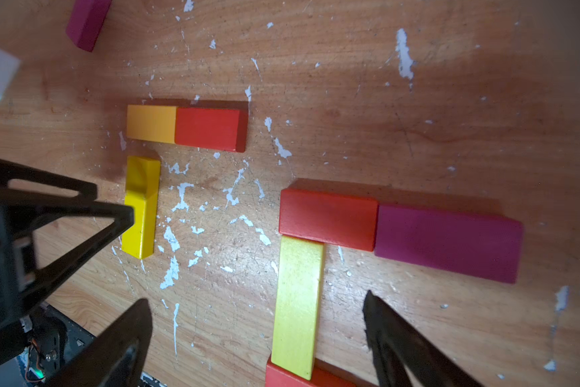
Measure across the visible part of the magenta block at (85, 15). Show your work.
Real size ≈ 3.4 cm
Opposite edges: (72, 10), (103, 22)
Size in the image = sqrt((103 - 72)^2 + (22 - 10)^2) = 33 px
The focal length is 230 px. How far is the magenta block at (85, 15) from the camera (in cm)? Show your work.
Depth = focal length * real size / size in the image = 230 * 3.4 / 33 = 23.7 cm
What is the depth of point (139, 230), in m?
0.216
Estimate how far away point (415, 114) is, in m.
0.131
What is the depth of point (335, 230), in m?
0.139
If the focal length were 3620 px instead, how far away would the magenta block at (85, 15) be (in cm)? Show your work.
Depth = focal length * real size / size in the image = 3620 * 3.4 / 33 = 373.0 cm
